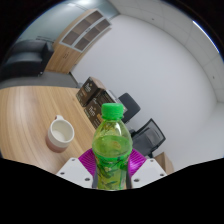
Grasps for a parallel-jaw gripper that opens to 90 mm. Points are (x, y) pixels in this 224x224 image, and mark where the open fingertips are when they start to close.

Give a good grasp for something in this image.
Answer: [[48, 125], [72, 142]]

